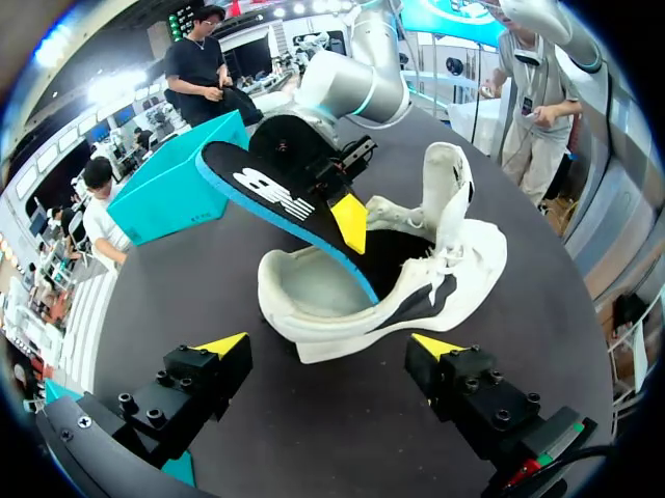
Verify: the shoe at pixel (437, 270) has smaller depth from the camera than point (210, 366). No.
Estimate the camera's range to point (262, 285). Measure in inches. 6.2 inches.
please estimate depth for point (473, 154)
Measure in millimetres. 435 millimetres.
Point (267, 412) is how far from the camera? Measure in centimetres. 18.2 centimetres.
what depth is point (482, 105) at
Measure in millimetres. 1315 millimetres.
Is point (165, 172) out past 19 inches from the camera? No.
